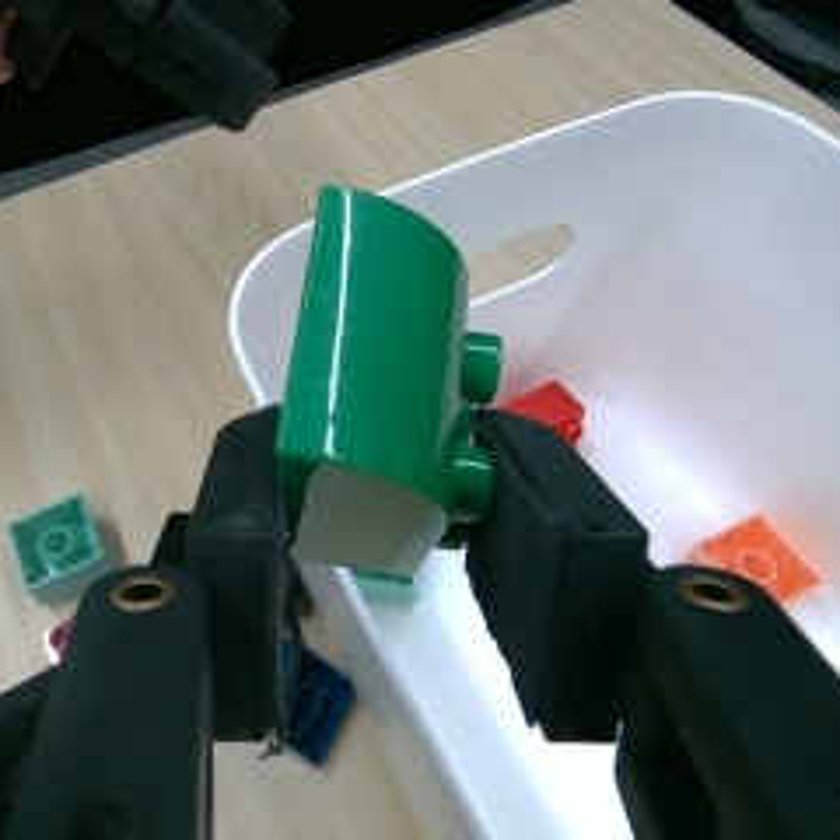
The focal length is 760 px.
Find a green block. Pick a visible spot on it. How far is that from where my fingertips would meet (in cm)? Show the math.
Where the fingertips would meet: pixel (373, 464), depth: about 11.2 cm
Green block: pixel (61, 547), depth: about 30.7 cm
Ahead = object depth - fingertip depth = 30.7 - 11.2 = 19.5 cm
Right of the fingertips: about -11.1 cm
Down from the fingertips: about 4.5 cm
Straight-line distance = sqrt(ahead^2 + right^2 + down^2) = sqrt(19.5^2 + (-11.1)^2 + 4.5^2) = 22.9 cm
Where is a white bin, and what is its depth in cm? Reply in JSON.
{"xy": [796, 337], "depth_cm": 24.5}
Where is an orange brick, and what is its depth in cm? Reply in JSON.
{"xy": [750, 551], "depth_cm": 27.1}
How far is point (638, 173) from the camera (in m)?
0.245
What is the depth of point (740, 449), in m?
0.287
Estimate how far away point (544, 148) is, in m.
0.222
